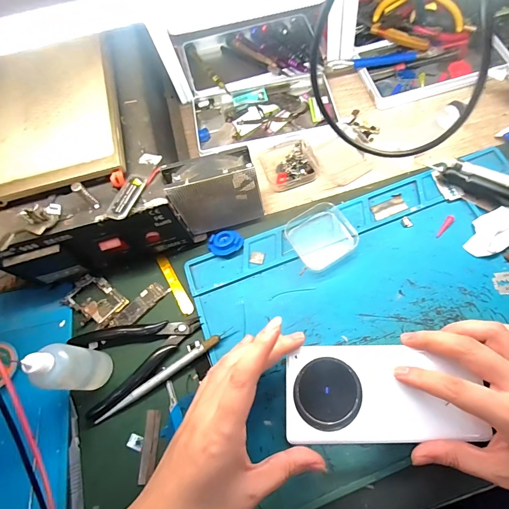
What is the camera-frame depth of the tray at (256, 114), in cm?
41.2
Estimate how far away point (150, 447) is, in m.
0.28
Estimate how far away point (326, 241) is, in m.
0.33
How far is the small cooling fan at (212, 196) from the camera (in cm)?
32.2
